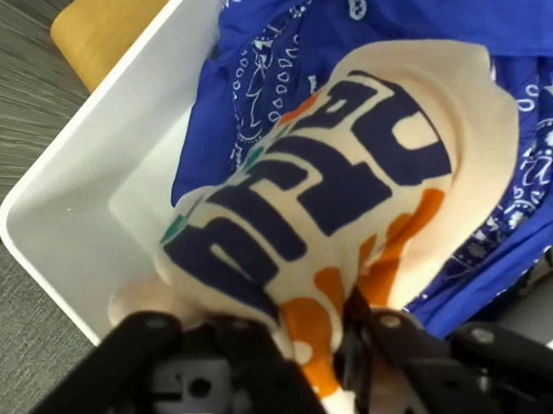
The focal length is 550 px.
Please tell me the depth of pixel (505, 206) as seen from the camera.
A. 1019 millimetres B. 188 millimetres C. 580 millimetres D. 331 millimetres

D.

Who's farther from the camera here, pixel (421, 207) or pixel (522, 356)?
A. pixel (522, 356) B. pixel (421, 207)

B.

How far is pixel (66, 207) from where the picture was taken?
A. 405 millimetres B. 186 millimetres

A.

